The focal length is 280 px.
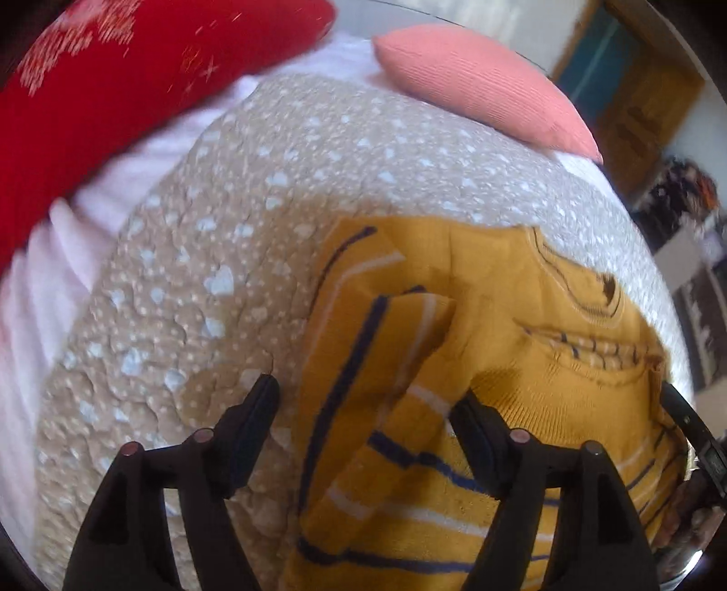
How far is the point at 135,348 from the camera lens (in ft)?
0.354

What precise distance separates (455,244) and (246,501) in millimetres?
191

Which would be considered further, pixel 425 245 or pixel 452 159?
pixel 452 159

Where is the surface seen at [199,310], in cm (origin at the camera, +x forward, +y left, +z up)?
(12.9, 8.4, -0.3)

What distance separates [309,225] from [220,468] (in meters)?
0.149

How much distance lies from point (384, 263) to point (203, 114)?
288 millimetres

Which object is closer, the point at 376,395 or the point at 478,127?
the point at 376,395

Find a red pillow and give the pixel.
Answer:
(114, 77)

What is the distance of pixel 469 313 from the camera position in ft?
0.341

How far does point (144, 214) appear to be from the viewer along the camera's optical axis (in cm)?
14.4

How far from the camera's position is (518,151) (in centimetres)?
32.9

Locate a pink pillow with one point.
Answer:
(473, 82)

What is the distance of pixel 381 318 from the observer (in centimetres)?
10.2

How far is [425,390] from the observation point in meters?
0.085

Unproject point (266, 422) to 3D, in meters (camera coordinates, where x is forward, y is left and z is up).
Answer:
(0.093, 0.035, -0.044)

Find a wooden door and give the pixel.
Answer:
[645, 105]

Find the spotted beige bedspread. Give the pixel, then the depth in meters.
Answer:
(236, 227), 0.159 meters

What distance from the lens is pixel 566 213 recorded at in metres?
0.279

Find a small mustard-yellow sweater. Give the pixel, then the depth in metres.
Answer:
[500, 346], 0.105 metres

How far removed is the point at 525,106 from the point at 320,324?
0.442 metres

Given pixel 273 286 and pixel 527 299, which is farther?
pixel 527 299

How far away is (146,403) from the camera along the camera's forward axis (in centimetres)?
9.9
